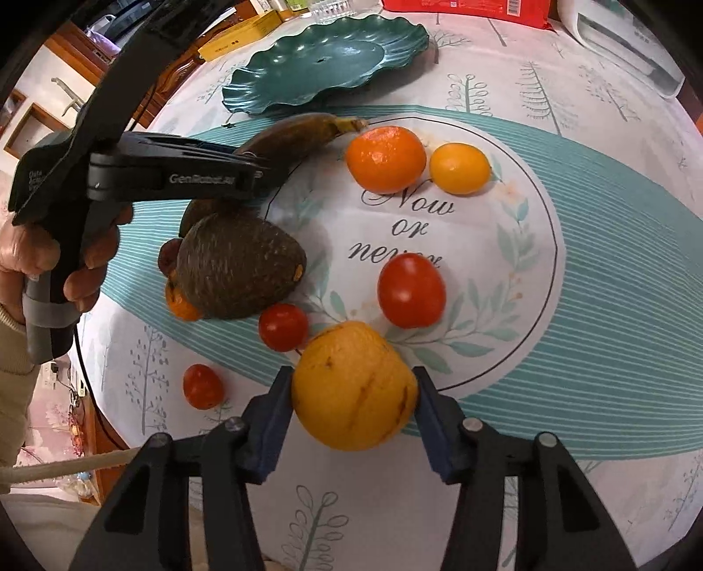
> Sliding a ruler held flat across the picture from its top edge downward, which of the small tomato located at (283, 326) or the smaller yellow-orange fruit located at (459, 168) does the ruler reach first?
the smaller yellow-orange fruit
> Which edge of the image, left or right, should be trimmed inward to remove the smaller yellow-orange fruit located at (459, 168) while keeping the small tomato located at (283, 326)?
right
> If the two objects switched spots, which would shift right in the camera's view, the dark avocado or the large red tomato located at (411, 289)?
the dark avocado
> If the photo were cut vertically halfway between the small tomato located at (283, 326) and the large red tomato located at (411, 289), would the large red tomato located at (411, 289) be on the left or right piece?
right
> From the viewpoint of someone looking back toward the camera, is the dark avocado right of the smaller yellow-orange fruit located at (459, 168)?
yes
